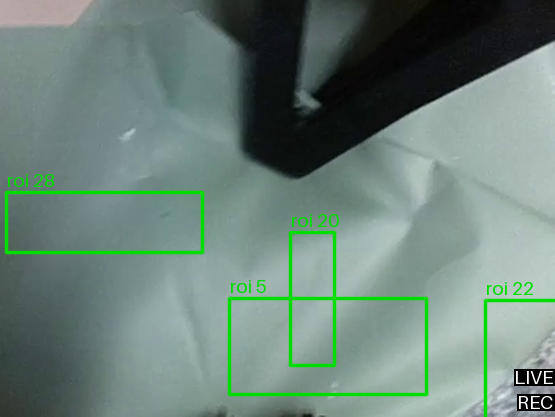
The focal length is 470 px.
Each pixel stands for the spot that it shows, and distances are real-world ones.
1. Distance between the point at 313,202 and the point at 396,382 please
approx 1.8 in
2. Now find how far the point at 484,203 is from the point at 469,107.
roughly 1.1 in
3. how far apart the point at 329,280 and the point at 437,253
About 1.0 in, straight-line.
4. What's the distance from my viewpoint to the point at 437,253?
4.2 in.
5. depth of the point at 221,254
Around 4.1 in.
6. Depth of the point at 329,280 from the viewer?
The depth is 4.1 in.
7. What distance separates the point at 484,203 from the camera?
Roughly 4.3 in from the viewpoint.
